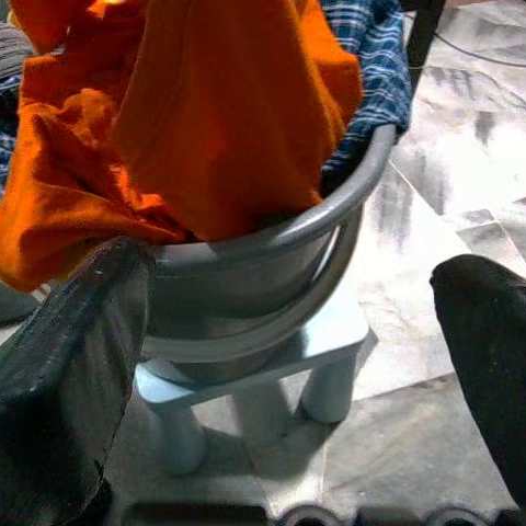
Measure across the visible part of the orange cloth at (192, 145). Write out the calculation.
Physical span ≈ 17.5 cm
Edge pixels: (16, 145), (335, 145)
Apparent span = 335 − 16 = 319 px
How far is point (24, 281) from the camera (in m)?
0.217
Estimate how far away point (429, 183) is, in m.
1.089
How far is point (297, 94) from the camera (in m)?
0.209
